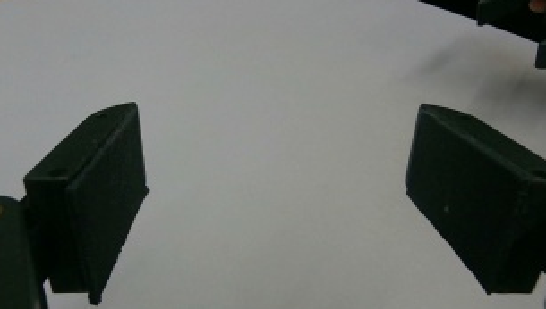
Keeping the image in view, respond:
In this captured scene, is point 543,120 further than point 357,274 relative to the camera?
Yes

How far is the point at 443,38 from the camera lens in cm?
47.4

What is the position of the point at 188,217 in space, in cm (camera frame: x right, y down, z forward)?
(-4.8, 3.5, 21.7)

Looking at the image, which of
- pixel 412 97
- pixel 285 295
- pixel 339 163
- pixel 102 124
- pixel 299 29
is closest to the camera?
pixel 102 124

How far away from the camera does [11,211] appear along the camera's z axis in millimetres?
67

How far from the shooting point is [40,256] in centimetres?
7.2

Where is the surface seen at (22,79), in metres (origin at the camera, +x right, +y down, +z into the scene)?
(-0.192, -0.058, 0.284)

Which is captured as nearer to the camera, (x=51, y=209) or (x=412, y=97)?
(x=51, y=209)

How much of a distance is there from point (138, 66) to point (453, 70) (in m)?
0.314

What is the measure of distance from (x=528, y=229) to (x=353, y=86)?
0.945 feet

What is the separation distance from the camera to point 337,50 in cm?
40.3

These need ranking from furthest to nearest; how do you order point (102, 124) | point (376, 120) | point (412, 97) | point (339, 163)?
point (412, 97) > point (376, 120) > point (339, 163) > point (102, 124)

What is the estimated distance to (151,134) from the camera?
0.262 meters

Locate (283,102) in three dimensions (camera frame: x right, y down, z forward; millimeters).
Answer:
(8, -42, 318)

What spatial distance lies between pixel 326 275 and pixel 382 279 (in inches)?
1.18

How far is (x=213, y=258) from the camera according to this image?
0.660 feet

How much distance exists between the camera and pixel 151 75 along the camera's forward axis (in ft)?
1.038

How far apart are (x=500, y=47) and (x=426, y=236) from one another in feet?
1.151

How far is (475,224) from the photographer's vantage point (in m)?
0.087

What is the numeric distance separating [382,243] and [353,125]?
0.110 m

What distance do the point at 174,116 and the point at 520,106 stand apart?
12.55 inches

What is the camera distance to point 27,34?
0.332m

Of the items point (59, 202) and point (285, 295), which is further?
point (285, 295)
